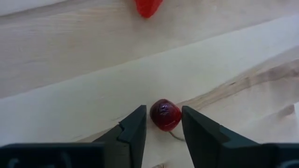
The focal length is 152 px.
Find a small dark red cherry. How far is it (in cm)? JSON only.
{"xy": [164, 114], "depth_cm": 10.4}
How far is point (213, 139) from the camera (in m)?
0.064
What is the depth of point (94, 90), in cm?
11.1
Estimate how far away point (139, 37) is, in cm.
11.6
